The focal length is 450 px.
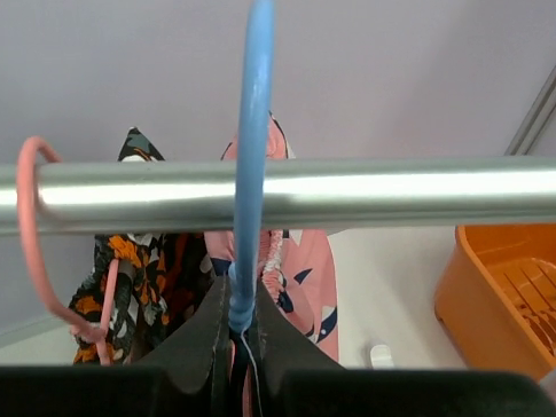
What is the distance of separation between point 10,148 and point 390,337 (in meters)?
0.540

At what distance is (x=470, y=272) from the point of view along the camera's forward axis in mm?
555

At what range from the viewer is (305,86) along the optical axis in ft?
1.838

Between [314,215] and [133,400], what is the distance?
3.58 inches

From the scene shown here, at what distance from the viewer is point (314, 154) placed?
0.652 metres

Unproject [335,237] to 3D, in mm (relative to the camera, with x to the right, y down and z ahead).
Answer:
(97, 51, 771)

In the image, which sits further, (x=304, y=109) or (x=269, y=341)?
(x=304, y=109)

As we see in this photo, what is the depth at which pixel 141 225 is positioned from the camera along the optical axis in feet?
0.374

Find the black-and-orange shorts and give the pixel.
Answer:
(138, 281)

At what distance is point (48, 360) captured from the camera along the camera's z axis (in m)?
0.572

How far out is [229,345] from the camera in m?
0.089

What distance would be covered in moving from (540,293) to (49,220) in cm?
75.7

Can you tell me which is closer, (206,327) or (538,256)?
(206,327)

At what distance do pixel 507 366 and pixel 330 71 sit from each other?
41.1 cm

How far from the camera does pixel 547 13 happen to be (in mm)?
684

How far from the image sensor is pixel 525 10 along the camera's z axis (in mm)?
658

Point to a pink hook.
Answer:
[32, 242]

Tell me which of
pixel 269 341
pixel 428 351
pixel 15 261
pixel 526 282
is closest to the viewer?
pixel 269 341

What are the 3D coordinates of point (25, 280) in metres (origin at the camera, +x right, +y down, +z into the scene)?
(-0.327, 0.093, 0.552)

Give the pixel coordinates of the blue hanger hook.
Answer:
(252, 126)
